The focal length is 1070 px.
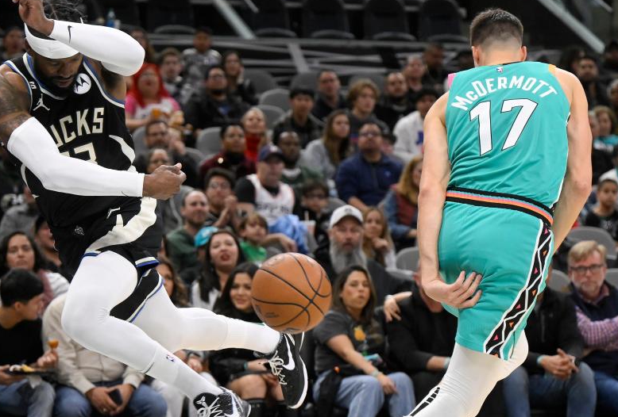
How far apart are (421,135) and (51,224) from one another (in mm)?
7460

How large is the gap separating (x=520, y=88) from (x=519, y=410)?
3.45 metres

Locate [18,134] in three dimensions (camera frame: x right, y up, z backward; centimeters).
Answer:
(-128, 33, -473)

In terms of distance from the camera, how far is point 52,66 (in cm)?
494

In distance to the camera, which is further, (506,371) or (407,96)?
(407,96)

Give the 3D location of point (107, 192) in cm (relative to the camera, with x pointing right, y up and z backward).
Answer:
(-90, 7, -477)

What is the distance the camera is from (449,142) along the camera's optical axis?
4.86 m

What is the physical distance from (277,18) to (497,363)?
486 inches

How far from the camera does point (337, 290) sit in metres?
8.03

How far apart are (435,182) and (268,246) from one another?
4.55 metres

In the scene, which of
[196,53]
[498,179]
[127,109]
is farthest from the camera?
[196,53]

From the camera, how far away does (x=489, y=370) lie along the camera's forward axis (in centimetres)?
479

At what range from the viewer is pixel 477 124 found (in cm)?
475

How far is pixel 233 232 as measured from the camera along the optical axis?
8.92 metres

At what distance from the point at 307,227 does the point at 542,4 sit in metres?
8.58

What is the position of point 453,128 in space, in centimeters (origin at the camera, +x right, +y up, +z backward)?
(65, 36, -483)

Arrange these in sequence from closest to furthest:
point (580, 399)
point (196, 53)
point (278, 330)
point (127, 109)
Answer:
point (278, 330) < point (580, 399) < point (127, 109) < point (196, 53)

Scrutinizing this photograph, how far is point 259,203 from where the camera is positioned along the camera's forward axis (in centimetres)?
1005

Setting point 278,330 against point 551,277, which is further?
point 551,277

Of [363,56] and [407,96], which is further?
[363,56]

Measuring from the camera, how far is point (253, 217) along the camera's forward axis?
905cm

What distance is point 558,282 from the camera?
9.07m

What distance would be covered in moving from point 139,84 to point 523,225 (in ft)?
25.7
